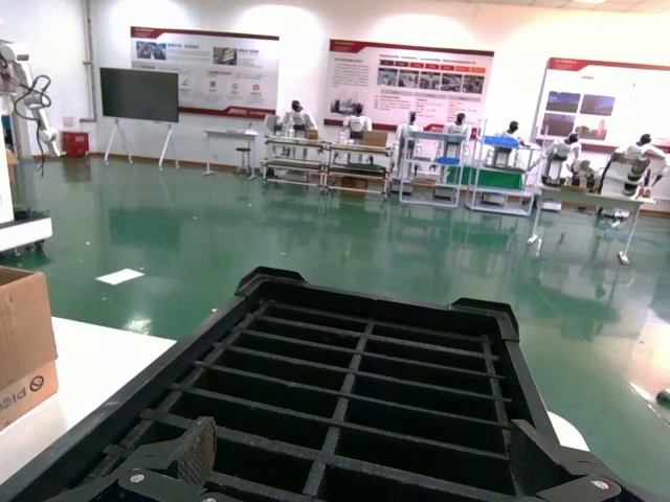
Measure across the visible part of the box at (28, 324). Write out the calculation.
Physical size: about 16.9 cm
Opposite edges: (28, 271), (28, 410)
Size in pixels = 410 - 271 = 139 px
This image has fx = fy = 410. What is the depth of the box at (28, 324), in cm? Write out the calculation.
Distance = focal length * physical size / size in pixels = 410 * 16.9 / 139 = 49.8 cm
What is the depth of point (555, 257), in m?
3.965
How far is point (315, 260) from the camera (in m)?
3.303
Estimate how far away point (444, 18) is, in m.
5.541
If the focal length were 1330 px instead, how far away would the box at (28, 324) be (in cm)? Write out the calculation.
Distance = focal length * physical size / size in pixels = 1330 * 16.9 / 139 = 161.7 cm
